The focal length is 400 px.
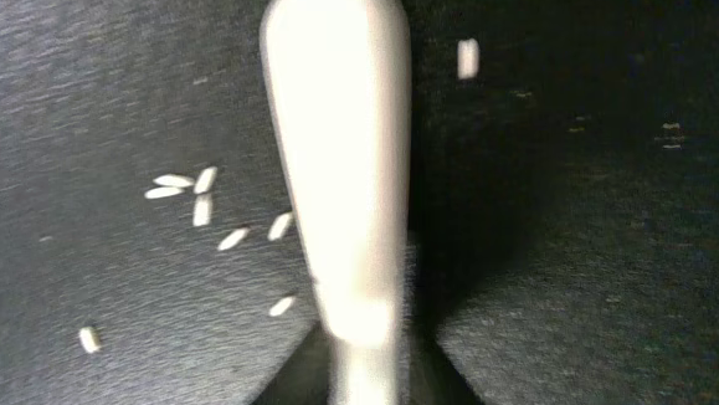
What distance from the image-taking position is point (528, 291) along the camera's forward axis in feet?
0.292

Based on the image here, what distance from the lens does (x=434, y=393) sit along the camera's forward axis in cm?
6.2

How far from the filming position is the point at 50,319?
0.327 feet

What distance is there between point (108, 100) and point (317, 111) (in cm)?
4.4

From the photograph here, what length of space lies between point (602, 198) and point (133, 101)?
98 millimetres

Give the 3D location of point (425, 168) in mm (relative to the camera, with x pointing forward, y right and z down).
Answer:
(82, 13, -7)

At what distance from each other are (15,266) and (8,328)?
18 mm

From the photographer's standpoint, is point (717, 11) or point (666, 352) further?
point (666, 352)

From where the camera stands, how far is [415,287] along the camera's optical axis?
90 millimetres

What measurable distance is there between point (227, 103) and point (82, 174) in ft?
0.121

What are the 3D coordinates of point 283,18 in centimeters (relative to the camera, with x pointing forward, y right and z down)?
(7.3, -1.4, -3.4)

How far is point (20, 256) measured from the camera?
95 mm

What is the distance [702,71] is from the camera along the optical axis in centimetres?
7.3

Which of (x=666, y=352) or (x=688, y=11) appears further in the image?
(x=666, y=352)

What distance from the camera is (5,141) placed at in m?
0.086

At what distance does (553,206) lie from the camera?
0.272ft

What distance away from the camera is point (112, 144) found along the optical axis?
85 mm

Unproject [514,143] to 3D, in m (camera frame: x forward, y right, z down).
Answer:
(0.079, 0.031, -0.012)

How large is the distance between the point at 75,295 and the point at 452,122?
0.096 meters

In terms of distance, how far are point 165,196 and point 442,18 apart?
68mm
